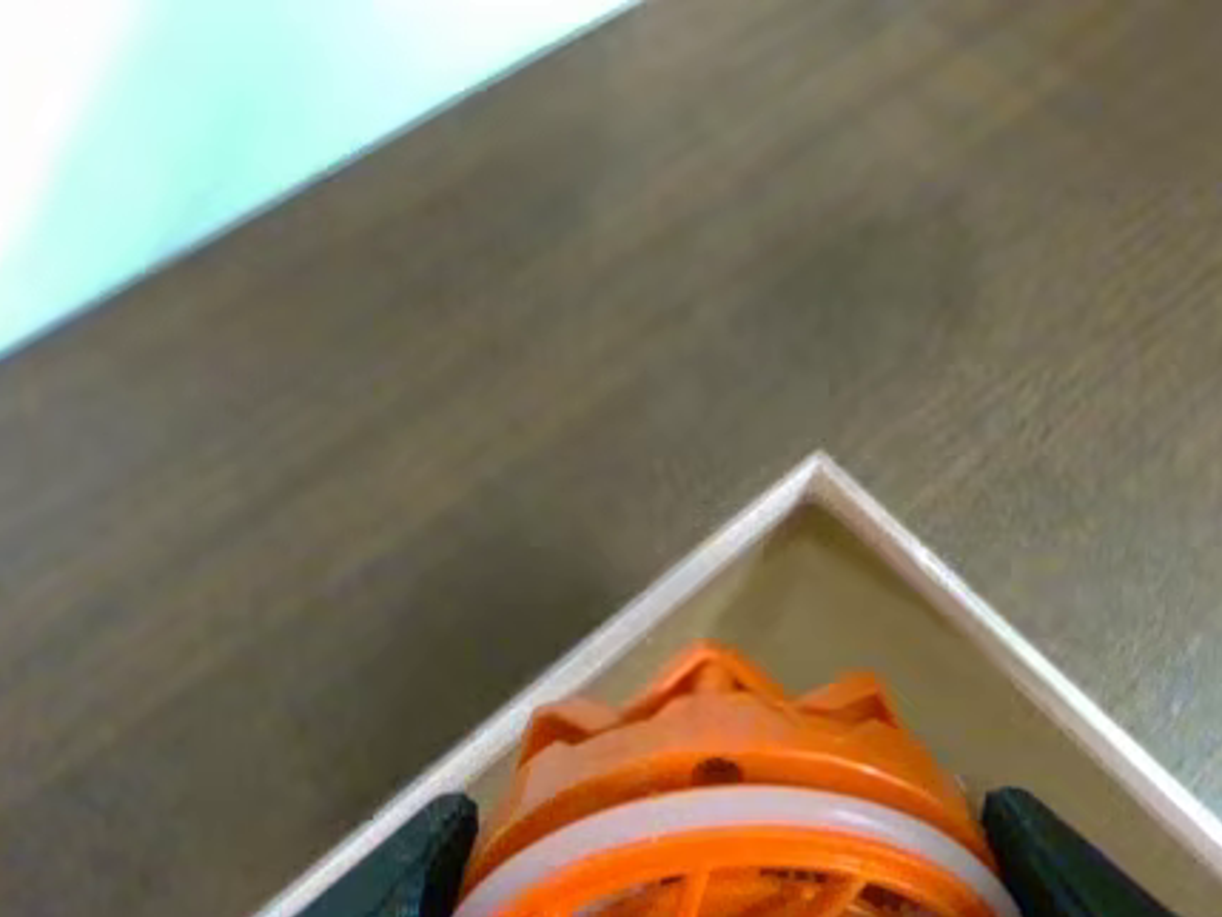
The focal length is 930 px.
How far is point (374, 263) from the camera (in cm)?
33.2
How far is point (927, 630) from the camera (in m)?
0.273
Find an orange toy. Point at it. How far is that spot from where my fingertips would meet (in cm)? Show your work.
Where the fingertips would meet: at (734, 842), depth ≈ 9.5 cm
Orange toy: at (727, 872), depth ≈ 7.3 cm
Forward = object depth - fingertip depth = 7.3 - 9.5 = -2.2 cm
Right of the fingertips ≈ 0.0 cm
Down from the fingertips ≈ -0.6 cm
Total distance = sqrt(forward^2 + right^2 + down^2) = sqrt((-2.2)^2 + 0.0^2 + (-0.6)^2) = 2.3 cm
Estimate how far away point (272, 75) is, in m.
0.309
